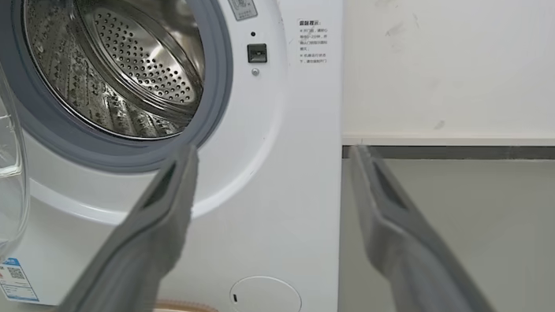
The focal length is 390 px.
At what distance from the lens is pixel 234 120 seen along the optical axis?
1.625ft

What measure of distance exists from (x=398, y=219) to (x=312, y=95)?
1.217 feet

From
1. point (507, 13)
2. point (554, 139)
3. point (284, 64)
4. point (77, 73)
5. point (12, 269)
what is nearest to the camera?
point (284, 64)

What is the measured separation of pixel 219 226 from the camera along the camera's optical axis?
0.565 metres

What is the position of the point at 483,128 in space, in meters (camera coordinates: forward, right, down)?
(1.073, 0.560, -0.078)

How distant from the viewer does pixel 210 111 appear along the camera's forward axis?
0.490 metres

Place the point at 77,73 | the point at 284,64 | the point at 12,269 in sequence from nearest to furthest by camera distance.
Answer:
the point at 284,64 → the point at 12,269 → the point at 77,73

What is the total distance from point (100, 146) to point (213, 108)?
0.670ft

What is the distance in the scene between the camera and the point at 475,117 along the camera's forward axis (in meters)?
1.062

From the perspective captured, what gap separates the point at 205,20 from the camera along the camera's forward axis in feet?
1.417

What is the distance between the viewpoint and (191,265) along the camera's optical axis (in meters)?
0.609

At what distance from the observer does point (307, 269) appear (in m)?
0.591

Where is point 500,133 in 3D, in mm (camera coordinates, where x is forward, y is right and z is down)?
(1076, 609, -62)

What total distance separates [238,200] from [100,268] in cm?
46.5

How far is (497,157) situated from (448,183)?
0.663 ft

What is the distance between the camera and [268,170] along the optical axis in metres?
0.506

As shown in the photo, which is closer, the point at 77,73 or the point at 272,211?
the point at 272,211

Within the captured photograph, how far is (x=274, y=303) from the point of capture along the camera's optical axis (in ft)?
2.096

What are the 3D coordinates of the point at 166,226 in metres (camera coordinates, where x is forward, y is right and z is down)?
(0.086, -0.025, 0.015)

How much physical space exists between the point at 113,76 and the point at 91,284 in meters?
0.900

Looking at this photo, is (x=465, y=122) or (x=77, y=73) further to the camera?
(x=465, y=122)

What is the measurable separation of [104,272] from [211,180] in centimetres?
47.7

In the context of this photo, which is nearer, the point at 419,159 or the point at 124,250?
the point at 124,250
